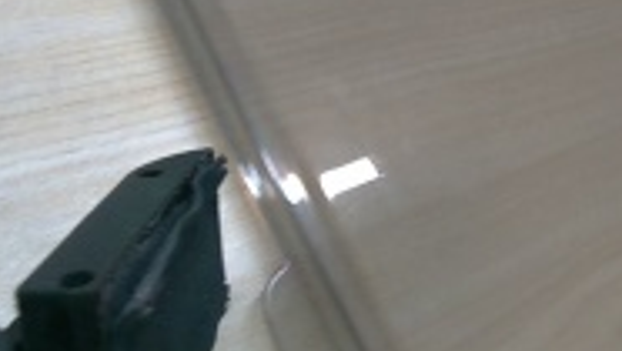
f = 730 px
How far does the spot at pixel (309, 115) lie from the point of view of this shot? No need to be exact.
~0.15 m

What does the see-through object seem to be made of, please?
Clear plastic, it seems.

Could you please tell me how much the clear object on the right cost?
I'm sorry, but the photo doesn't show what it cost.

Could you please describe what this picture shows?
It is a slightly blurry close-up of a dark gripper finger at the lower left, beside a large transparent object with a raised edge and bright reflections, on a light wood-grain surface.

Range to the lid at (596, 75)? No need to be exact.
~0.20 m

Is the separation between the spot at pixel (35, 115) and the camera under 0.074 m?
nope

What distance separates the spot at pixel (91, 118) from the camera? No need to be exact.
~0.14 m

